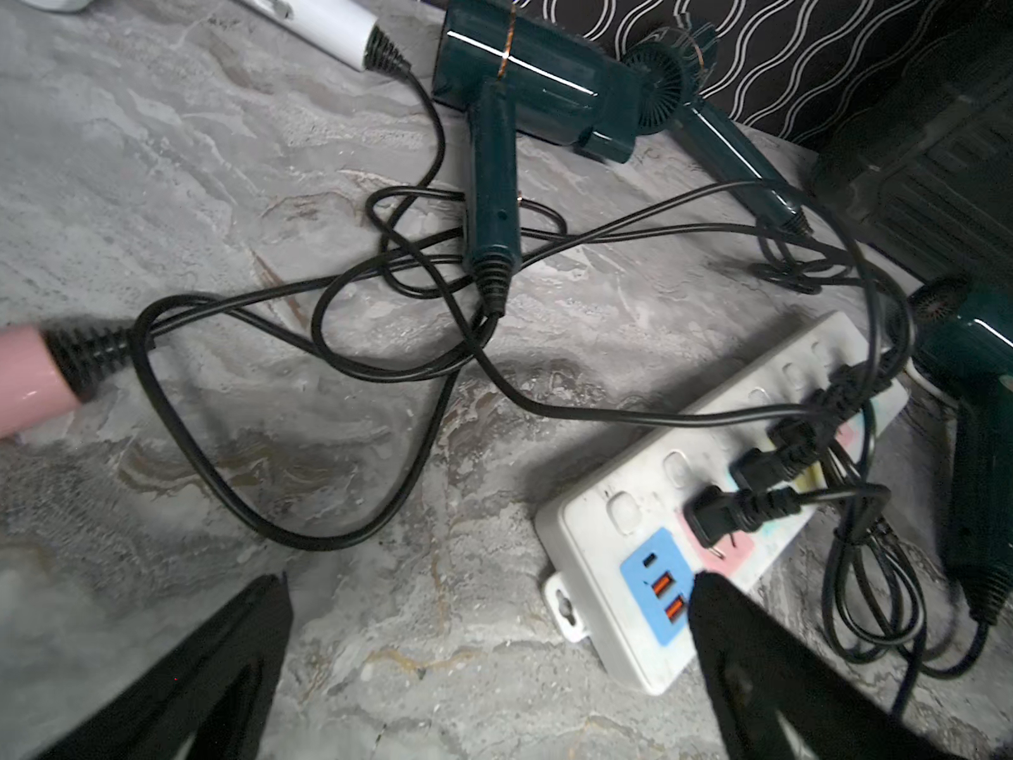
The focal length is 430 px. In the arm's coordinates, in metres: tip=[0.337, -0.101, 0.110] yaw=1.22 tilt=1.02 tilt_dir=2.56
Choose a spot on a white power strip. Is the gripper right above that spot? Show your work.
White power strip: pixel (617, 539)
Spot straight below the gripper: (407, 604)
Error right in the image ≈ 0.086 m
Error up in the image ≈ 0.024 m
Image right, in the arm's axes = (cos(yaw), sin(yaw)) = (cos(1.22), sin(1.22)) = (0.344, 0.939)
Image up, in the arm's axes = (-sin(yaw), cos(yaw)) = (-0.939, 0.344)
Move = error right × image right + error up × image up = 0.086 × (0.344, 0.939) + 0.024 × (-0.939, 0.344) = (0.007, 0.089) m
Target = tip + move = (0.337, -0.101) + (0.007, 0.089) = (0.344, -0.012) m
Distance to move = √(0.007² + 0.089²) = 0.089 m
Lined up (within 0.02 m)? 0.089 ≥ 0.02, so no
